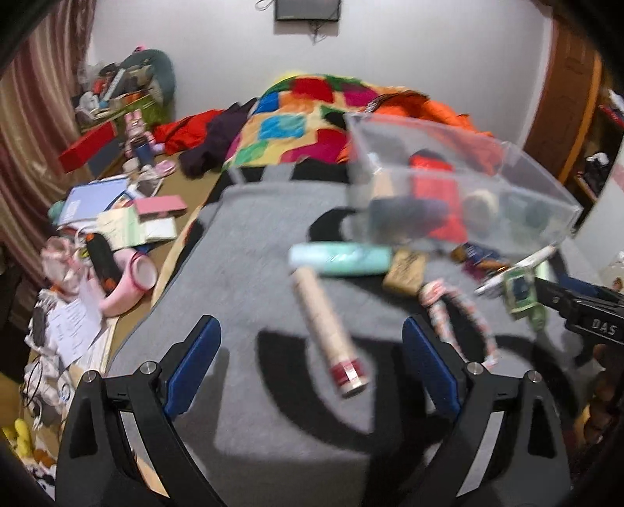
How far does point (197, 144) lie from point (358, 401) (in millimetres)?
1068

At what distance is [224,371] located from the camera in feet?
0.386

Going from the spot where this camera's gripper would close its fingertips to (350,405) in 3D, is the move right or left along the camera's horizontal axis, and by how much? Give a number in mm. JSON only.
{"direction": "right", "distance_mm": 20}

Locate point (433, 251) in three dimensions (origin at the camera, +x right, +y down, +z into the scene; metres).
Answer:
(0.104, 0.000, 0.186)

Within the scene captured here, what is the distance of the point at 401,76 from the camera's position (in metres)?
1.298

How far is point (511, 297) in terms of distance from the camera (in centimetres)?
13.8

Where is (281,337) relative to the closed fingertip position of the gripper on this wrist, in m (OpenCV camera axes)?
(-0.018, 0.016, 0.004)

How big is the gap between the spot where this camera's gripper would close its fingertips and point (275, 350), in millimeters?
30

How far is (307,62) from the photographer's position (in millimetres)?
1247

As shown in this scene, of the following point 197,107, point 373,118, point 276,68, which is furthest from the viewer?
point 197,107

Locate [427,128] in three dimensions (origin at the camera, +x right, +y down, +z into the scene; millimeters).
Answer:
(144, -154, 246)

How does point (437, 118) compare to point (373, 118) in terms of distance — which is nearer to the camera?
point (373, 118)

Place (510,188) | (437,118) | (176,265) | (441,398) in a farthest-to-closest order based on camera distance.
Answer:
(437,118), (176,265), (510,188), (441,398)

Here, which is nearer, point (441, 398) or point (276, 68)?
point (441, 398)

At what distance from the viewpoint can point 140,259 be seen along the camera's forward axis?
1.419 feet

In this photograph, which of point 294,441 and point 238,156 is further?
point 238,156

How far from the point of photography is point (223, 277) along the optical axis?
0.551ft

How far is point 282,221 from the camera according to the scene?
0.209m

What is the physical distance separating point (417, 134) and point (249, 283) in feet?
0.856

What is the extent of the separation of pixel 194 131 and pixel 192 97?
83.4 centimetres

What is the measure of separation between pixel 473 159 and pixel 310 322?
314 millimetres

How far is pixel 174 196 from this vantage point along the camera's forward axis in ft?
2.069

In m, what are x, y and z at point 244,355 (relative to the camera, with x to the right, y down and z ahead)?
(-0.039, 0.060, 0.126)

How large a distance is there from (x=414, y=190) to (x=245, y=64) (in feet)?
5.632

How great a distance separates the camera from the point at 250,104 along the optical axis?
904mm

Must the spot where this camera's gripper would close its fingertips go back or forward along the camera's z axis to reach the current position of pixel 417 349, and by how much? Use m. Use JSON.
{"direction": "back", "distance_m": 0.038}

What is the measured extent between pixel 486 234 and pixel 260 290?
7.68 inches
